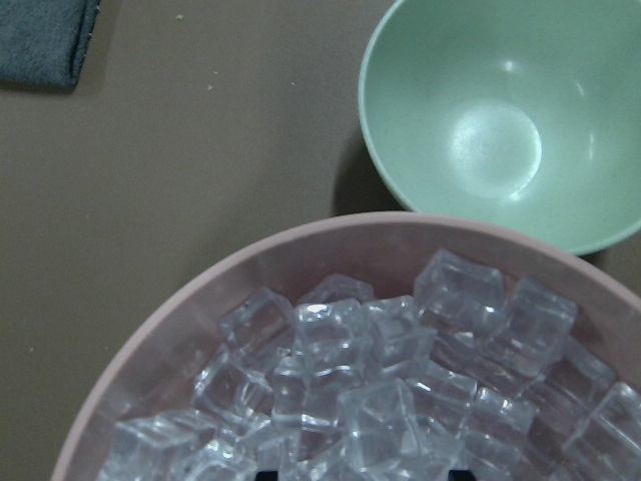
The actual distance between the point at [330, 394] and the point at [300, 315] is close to 2.9 centimeters.
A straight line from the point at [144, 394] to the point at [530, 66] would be 23.0 centimeters long.
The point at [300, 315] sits 16.3 centimeters from the camera.
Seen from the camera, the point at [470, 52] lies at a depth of 23.4 centimeters.
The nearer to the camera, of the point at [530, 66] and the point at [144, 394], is the point at [144, 394].
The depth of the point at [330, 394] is 16.1 centimeters.
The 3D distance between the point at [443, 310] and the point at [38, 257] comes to 21.2 centimeters.
